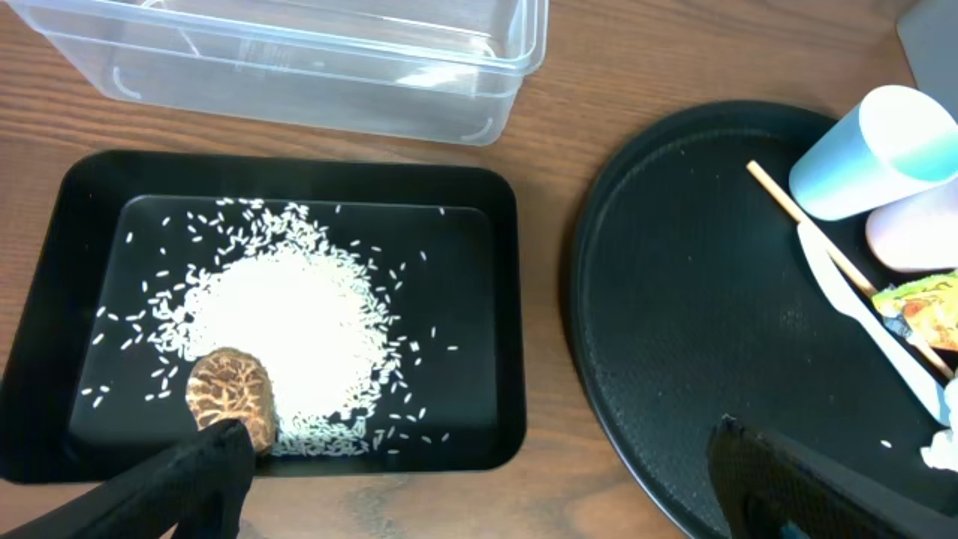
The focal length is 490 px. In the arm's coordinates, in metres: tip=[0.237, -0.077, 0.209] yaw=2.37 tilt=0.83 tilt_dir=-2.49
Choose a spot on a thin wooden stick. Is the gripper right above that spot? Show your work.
Thin wooden stick: at (770, 184)
Where the gripper would land: (423, 448)
Gap right in the image ≈ 0.267 m
Gap up in the image ≈ 0.201 m
Image right, in the arm's axes = (cos(yaw), sin(yaw)) = (cos(2.37), sin(2.37)) = (-0.717, 0.697)
Image up, in the arm's axes = (-sin(yaw), cos(yaw)) = (-0.697, -0.717)
Move = gap right × image right + gap up × image up = 0.267 × (-0.717, 0.697) + 0.201 × (-0.697, -0.717) = (-0.332, 0.042) m
New position = tip + move = (0.237, -0.077) + (-0.332, 0.042) = (-0.095, -0.035) m
Distance to move = √((-0.332)² + 0.042²) = 0.335 m
Lined up (within 0.02 m)? 0.335 ≥ 0.02, so no
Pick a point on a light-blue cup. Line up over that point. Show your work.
Light-blue cup: at (895, 136)
Where the gripper would land: (423, 448)
Gap right in the image ≈ 0.327 m
Gap up in the image ≈ 0.213 m
Image right, in the arm's axes = (cos(yaw), sin(yaw)) = (cos(2.37), sin(2.37)) = (-0.717, 0.697)
Image up, in the arm's axes = (-sin(yaw), cos(yaw)) = (-0.697, -0.717)
Move = gap right × image right + gap up × image up = 0.327 × (-0.717, 0.697) + 0.213 × (-0.697, -0.717) = (-0.383, 0.075) m
New position = tip + move = (0.237, -0.077) + (-0.383, 0.075) = (-0.146, -0.002) m
Distance to move = √((-0.383)² + 0.075²) = 0.390 m
Lined up already (within 0.02 m)? 0.390 ≥ 0.02, so no
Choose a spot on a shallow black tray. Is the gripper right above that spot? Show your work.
Shallow black tray: at (710, 334)
Where the gripper would land: (423, 448)
Gap right in the image ≈ 0.198 m
Gap up in the image ≈ 0.076 m
Image right, in the arm's axes = (cos(yaw), sin(yaw)) = (cos(2.37), sin(2.37)) = (-0.717, 0.697)
Image up, in the arm's axes = (-sin(yaw), cos(yaw)) = (-0.697, -0.717)
Move = gap right × image right + gap up × image up = 0.198 × (-0.717, 0.697) + 0.076 × (-0.697, -0.717) = (-0.195, 0.084) m
New position = tip + move = (0.237, -0.077) + (-0.195, 0.084) = (0.042, 0.007) m
Distance to move = √((-0.195)² + 0.084²) = 0.212 m
Lined up (within 0.02 m)? 0.212 ≥ 0.02, so no
